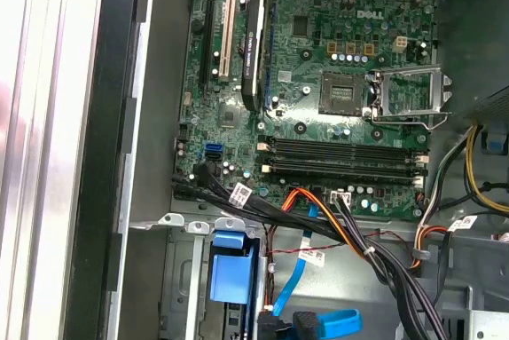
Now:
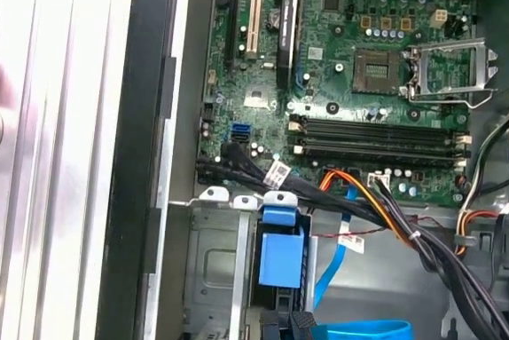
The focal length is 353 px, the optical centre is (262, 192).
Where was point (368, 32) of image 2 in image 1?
[334, 56]
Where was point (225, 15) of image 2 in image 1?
[200, 40]
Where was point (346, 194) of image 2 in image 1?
[309, 211]
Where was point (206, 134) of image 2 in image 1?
[181, 153]
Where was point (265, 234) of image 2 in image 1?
[216, 256]
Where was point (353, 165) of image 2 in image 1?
[318, 183]
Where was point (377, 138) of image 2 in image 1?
[341, 156]
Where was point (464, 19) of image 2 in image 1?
[423, 45]
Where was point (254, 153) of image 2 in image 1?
[225, 171]
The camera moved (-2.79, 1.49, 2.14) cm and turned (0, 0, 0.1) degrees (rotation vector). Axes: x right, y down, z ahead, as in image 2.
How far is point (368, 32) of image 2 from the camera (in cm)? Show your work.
In image 1: (334, 56)
Lens distortion: small
With the camera's turn undone = (334, 56) rotated by (0, 0, -0.1) degrees = (334, 56)
Disparity in x = 334 - 368 = -34 px
Pixels from centre = 334 - 262 = 72 px
Depth = (focal length * move right - pixels from centre * move ahead) / disparity = (353 * (-2.79) - 72 * 2.14) / (-34) = (-984.87 - 154.08) / (-34) = -1138.95 / (-34) = 33.5 cm
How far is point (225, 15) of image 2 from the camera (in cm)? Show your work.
In image 1: (200, 40)
Lens distortion: small
With the camera's turn undone = (200, 40) rotated by (0, 0, -0.1) degrees = (200, 40)
Disparity in x = 200 - 225 = -25 px
Pixels from centre = 200 - 262 = -62 px
Depth = (focal length * move right - pixels from centre * move ahead) / disparity = (353 * (-2.79) - (-62) * 2.14) / (-25) = (-984.87 - (-132.68)) / (-25) = -852.19 / (-25) = 34.1 cm
